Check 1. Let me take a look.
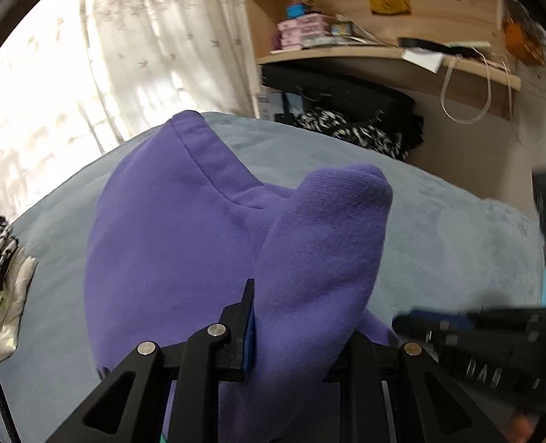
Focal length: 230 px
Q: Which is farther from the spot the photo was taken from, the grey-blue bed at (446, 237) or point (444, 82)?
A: point (444, 82)
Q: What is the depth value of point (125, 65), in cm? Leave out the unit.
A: 82.1
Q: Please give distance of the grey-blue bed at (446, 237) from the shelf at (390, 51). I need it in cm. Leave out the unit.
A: 60.6
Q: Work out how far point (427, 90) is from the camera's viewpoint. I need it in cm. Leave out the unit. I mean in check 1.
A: 66.6
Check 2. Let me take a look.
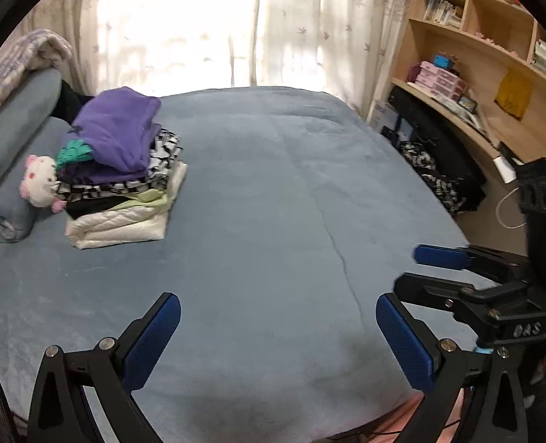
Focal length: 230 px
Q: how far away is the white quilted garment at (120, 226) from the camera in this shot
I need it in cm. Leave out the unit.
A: 47.0
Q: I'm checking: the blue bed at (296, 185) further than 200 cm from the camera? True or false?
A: False.
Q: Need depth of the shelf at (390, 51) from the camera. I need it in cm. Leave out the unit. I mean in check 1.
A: 50.2
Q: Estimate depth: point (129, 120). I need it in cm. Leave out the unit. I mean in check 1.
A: 99.2
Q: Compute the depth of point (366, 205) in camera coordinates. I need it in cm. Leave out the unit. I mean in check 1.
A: 7.4
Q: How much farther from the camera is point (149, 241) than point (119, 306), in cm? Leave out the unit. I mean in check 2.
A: 11.7
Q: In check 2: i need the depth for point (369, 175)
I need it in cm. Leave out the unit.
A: 77.8
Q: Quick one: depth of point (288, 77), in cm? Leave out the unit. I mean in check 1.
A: 91.5
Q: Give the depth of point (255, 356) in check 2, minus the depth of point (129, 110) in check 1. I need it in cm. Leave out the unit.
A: -58.4
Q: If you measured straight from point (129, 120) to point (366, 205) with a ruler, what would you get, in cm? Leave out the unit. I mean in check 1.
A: 133.5
